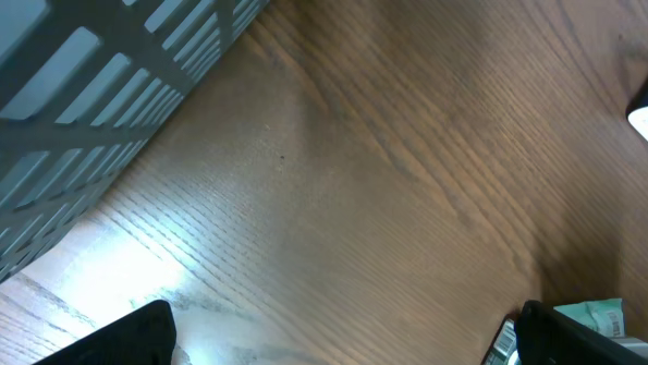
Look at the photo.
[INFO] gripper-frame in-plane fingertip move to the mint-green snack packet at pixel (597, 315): Right 27.2 cm and down 20.5 cm.
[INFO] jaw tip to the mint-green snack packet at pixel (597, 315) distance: 40.0 cm.
